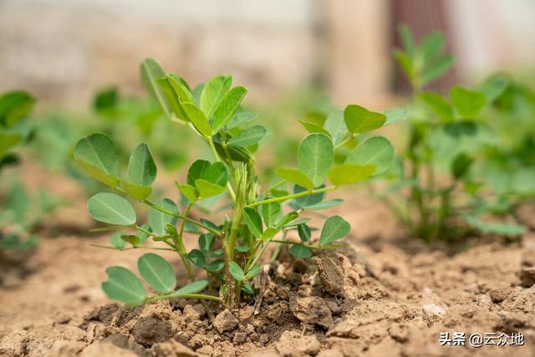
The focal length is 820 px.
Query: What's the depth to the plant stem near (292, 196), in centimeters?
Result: Approx. 49.4 centimeters.
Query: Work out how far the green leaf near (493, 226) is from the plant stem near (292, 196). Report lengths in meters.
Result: Approx. 0.232 meters.
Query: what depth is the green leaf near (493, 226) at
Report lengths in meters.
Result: Approx. 0.654 meters.
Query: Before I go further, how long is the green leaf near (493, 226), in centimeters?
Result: Approx. 5.2 centimeters.
